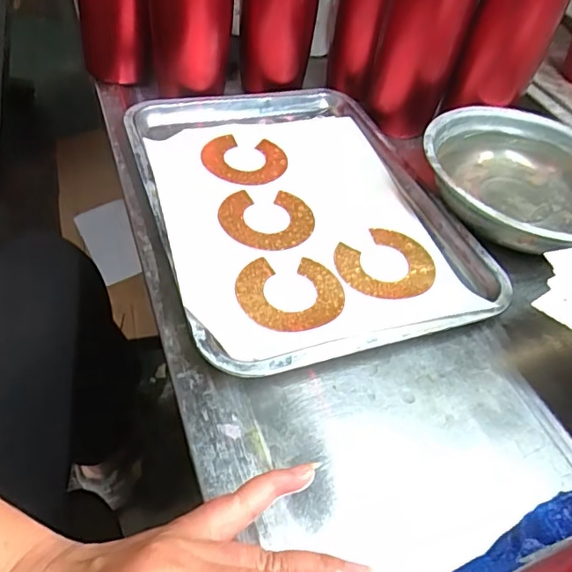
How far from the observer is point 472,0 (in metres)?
0.509

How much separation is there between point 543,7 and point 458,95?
107 mm

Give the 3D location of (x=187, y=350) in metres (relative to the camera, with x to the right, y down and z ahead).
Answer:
(-0.068, 0.044, 0.361)

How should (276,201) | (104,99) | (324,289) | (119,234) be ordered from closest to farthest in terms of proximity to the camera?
(324,289)
(276,201)
(104,99)
(119,234)

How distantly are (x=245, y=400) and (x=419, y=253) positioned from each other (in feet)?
0.689

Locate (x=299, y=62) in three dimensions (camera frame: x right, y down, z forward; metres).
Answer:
(0.017, -0.272, 0.645)

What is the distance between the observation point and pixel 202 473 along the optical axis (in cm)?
30.5

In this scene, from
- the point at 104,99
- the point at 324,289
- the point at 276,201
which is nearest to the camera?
the point at 324,289

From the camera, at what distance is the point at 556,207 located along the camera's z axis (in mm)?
512

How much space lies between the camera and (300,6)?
57.6cm

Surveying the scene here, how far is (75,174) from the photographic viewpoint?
1271 millimetres

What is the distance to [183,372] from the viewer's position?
0.350 meters

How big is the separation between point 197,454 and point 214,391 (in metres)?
0.044

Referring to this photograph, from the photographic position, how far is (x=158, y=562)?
0.687ft

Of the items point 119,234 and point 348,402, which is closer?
point 348,402

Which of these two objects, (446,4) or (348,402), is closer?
(348,402)

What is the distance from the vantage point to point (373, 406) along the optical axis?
357 mm

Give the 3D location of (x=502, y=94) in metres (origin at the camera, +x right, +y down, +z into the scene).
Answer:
(0.231, -0.204, 0.564)

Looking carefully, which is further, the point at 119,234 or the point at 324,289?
the point at 119,234

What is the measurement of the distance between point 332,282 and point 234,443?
161mm

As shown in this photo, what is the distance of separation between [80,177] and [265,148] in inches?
34.28

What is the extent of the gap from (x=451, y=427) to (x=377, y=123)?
0.378 metres

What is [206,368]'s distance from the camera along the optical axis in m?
0.354
